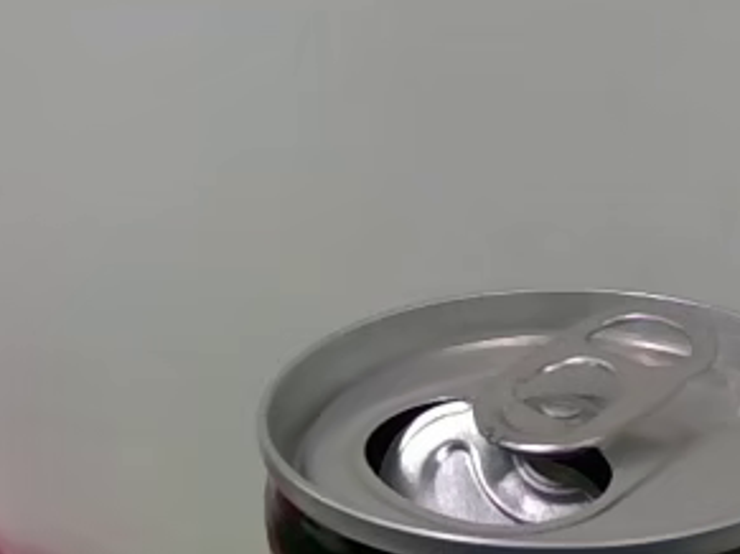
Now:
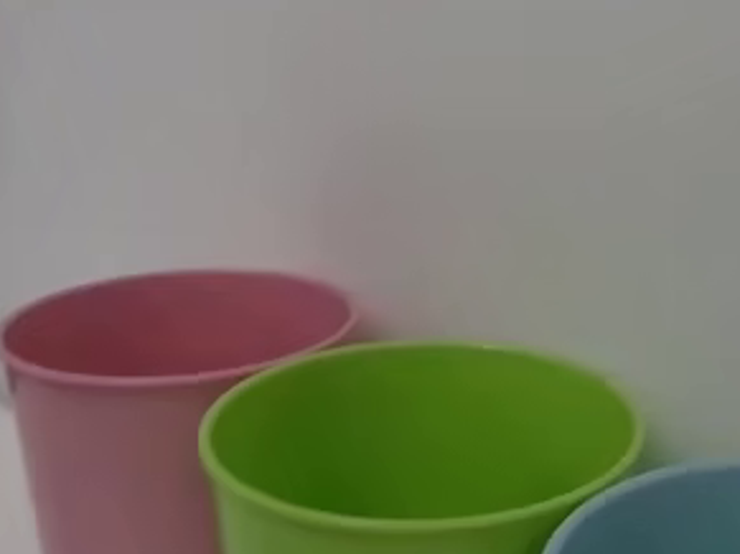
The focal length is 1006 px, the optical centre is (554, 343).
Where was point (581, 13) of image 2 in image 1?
[216, 166]
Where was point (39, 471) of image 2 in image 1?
out of view
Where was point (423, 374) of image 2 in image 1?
out of view
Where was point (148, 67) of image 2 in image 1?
out of view
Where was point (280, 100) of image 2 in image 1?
out of view
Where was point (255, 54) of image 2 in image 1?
out of view
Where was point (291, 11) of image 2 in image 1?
out of view
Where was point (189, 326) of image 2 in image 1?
out of view
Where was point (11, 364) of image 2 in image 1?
out of view
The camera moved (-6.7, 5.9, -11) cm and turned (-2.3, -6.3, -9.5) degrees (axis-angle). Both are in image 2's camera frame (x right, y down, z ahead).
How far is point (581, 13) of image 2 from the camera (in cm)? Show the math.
In image 1: (216, 166)
Lens distortion: small
Corrected for the turn = (216, 166) rotated by (2.3, 6.3, 9.5) degrees = (368, 86)
Shift in x = 368 - 581 = -213 px
Pixels from centre = 368 - 554 = -186 px
Depth = (focal length * move right - pixels from centre * move ahead) / shift = (1006 * (-6.7) - (-186) * (-11)) / (-213) = (-6740.2 - 2046) / (-213) = -8786.2 / (-213) = 41.2 cm
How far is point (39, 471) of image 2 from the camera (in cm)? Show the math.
In image 1: out of view, so can't triangulate
Depth: about 44.2 cm
